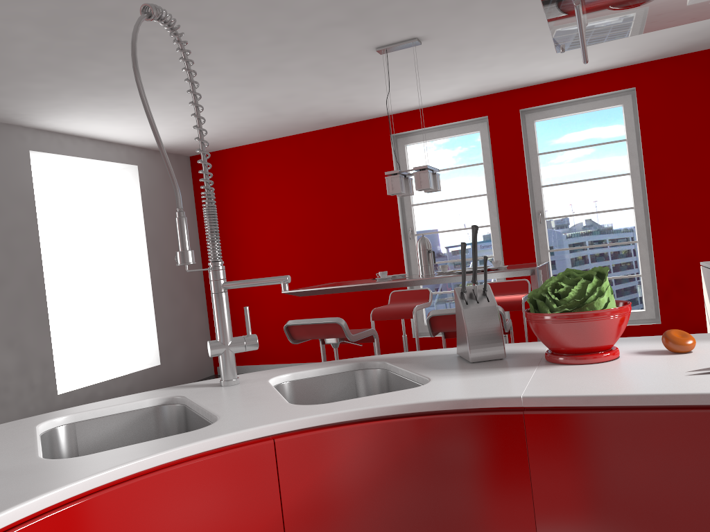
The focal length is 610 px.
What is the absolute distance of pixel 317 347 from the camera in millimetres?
6745

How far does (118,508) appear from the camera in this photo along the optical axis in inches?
37.2

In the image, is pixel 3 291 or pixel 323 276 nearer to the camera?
pixel 3 291

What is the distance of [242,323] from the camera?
23.3 ft

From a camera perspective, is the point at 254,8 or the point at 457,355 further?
the point at 254,8

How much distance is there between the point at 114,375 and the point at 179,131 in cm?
247

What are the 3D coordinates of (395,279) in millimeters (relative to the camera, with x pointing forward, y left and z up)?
(4127, -272, -91)

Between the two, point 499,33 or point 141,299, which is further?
point 141,299

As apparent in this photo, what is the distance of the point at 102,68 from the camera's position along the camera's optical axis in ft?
13.3

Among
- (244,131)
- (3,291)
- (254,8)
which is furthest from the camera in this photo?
(244,131)

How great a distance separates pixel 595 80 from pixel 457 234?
189 cm

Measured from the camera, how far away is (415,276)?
4217mm

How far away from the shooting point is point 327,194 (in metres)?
6.60

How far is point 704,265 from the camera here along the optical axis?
4.06 metres

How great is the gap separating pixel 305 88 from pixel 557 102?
2382mm

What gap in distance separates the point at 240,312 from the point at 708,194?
487 cm

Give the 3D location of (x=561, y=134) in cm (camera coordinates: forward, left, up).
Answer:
(579, -195, 124)

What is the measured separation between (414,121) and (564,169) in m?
1.54

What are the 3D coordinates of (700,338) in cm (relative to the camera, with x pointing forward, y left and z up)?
(146, -82, -17)

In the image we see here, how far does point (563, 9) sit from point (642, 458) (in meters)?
0.89

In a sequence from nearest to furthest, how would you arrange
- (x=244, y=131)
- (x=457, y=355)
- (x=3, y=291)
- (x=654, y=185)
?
1. (x=457, y=355)
2. (x=3, y=291)
3. (x=654, y=185)
4. (x=244, y=131)

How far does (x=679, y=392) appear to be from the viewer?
1.01m

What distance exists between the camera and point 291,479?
1117 mm
